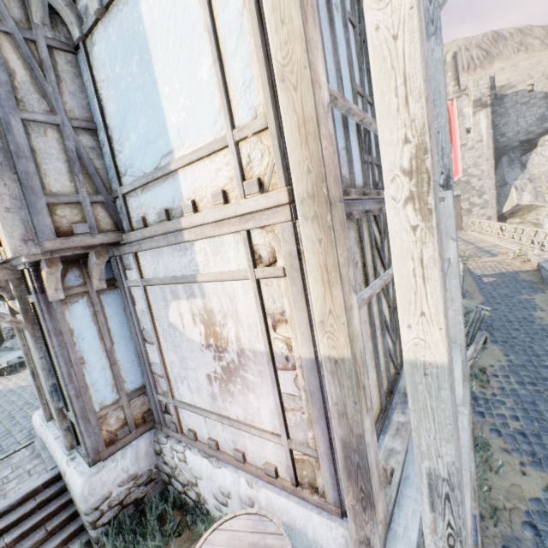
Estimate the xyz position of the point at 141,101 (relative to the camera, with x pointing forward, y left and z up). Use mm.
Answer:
(2938, 1418, 1850)

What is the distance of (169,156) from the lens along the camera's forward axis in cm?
289

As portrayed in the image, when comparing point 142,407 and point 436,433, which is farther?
point 142,407

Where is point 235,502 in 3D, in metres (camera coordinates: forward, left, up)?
(3.31, 0.46, -2.76)

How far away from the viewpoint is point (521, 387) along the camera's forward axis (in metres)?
7.59

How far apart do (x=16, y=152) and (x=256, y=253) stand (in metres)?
2.84

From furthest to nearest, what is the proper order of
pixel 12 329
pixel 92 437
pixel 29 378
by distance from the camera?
pixel 12 329 > pixel 29 378 > pixel 92 437

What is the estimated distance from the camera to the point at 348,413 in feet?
7.00

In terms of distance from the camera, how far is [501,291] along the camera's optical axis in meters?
12.1

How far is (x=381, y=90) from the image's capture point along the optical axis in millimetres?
1527

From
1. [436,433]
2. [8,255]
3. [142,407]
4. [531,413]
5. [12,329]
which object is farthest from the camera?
[12,329]

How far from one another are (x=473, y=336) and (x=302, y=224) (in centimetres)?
658

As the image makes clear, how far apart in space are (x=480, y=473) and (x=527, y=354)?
4845 millimetres

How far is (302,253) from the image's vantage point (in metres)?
2.23

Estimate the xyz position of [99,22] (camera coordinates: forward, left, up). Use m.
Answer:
(3.03, 1.93, 2.78)

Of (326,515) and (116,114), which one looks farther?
(116,114)

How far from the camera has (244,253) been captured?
8.58 feet

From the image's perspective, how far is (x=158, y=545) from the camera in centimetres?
361

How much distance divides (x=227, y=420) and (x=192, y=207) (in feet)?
8.32

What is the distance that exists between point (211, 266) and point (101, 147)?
2.33 meters

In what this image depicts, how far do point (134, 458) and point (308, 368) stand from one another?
3.48m

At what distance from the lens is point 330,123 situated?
1.92 meters
